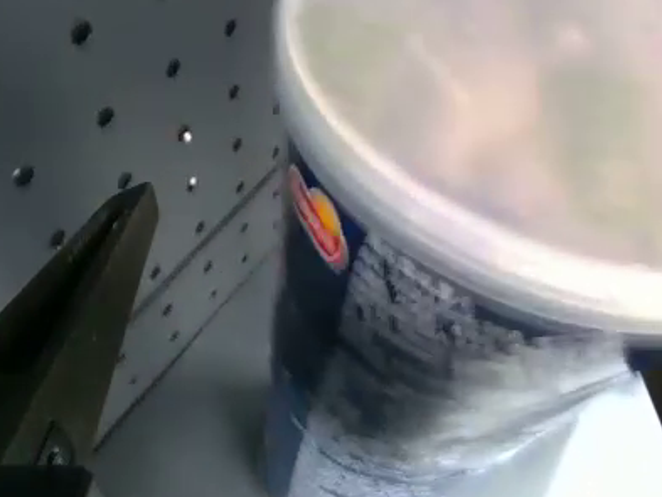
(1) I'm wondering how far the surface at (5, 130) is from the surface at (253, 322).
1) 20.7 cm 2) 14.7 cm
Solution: 2
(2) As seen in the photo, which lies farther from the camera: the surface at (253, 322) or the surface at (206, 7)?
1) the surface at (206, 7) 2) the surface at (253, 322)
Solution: 2
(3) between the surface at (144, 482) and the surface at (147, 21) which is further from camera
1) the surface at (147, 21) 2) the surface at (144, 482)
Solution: 2
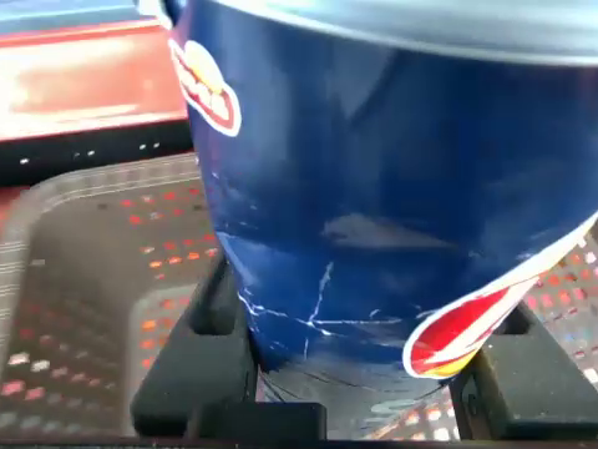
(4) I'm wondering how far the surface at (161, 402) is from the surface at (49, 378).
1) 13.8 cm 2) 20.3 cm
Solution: 1
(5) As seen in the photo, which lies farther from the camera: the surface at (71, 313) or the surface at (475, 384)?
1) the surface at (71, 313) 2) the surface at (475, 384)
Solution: 1
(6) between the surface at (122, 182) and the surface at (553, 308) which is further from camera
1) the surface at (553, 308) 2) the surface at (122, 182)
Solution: 1
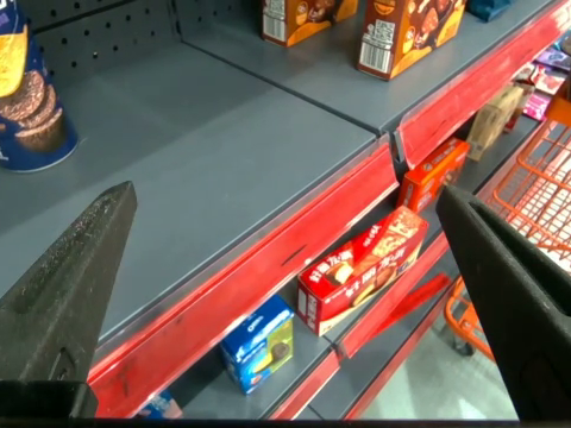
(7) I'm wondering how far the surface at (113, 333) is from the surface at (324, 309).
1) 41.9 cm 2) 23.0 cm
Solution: 1
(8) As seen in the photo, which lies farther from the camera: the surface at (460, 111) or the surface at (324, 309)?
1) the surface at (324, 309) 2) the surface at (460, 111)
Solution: 1
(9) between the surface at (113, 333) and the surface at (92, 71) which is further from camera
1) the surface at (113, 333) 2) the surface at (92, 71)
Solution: 2
